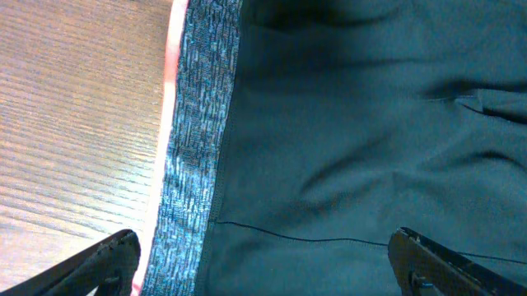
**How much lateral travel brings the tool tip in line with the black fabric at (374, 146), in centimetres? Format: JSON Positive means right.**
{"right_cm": 8.9}

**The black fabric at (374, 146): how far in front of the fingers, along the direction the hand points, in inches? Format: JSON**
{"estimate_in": 4.9}

